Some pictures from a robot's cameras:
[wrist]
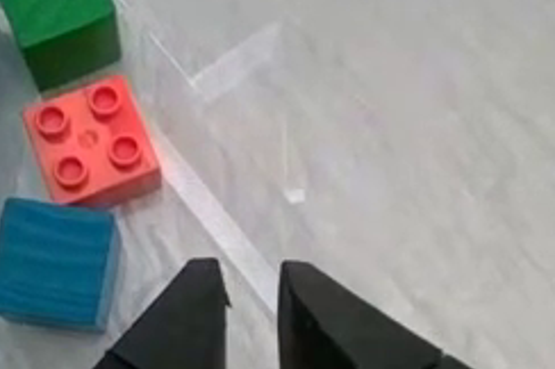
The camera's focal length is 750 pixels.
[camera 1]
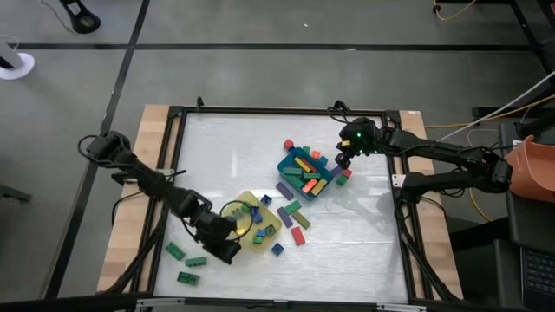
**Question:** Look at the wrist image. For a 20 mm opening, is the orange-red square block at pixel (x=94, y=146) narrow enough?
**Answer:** No

